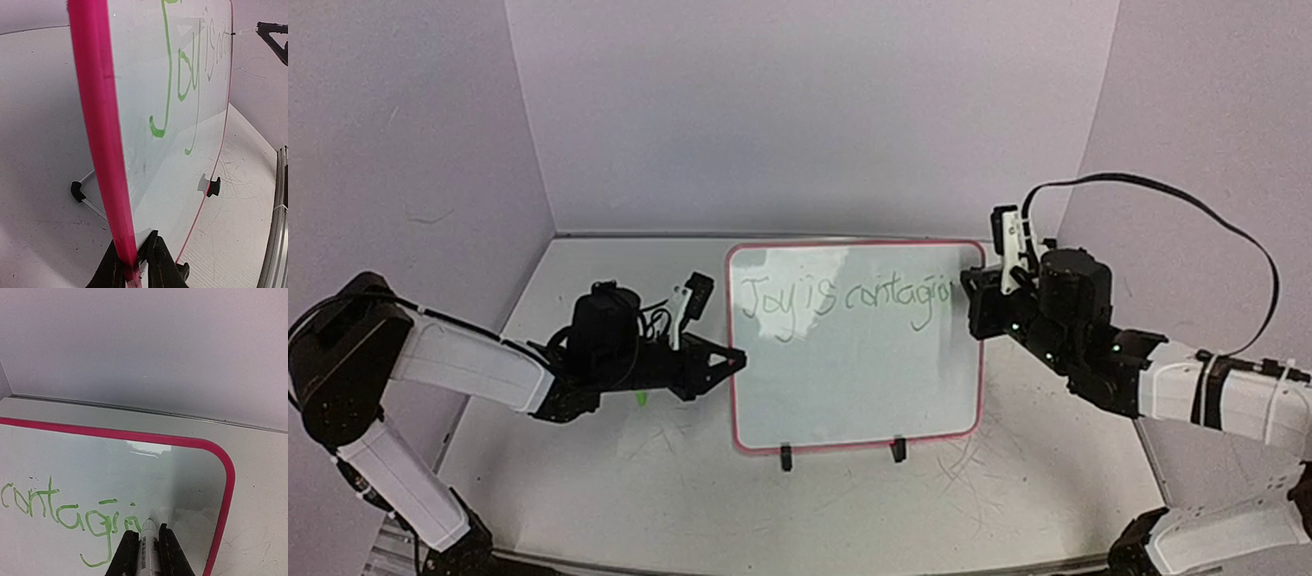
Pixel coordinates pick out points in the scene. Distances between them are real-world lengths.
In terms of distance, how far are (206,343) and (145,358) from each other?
0.530 ft

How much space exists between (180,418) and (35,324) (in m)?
0.527

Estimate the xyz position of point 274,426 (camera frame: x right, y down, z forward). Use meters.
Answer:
(0.362, -0.016, 0.518)

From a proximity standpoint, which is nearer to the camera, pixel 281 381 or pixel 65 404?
pixel 281 381

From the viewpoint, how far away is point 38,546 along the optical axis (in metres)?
0.166

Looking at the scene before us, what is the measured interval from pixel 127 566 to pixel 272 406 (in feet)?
1.809

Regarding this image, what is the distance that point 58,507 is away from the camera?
0.511 feet

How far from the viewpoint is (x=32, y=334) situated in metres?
0.580

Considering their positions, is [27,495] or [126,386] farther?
[126,386]

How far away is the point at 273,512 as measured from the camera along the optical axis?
32.6 centimetres

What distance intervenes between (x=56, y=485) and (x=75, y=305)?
1.670ft

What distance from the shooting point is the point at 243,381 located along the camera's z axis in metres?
0.474

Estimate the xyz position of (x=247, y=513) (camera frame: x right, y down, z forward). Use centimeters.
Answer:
(18.6, 14.6, 33.2)

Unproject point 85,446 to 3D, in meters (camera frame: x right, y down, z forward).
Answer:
(-0.041, 0.010, 0.147)

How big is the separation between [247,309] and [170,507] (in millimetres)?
432

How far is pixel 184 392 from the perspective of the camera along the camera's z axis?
55.5cm

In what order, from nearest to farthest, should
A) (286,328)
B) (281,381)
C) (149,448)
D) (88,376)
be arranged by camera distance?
(149,448)
(286,328)
(281,381)
(88,376)

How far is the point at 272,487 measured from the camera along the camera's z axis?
366 mm

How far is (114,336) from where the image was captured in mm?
510

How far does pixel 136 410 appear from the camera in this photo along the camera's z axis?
62.0 centimetres

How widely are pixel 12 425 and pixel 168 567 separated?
0.164 meters

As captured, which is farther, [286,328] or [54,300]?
[54,300]

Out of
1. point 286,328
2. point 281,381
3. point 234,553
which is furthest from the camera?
point 281,381
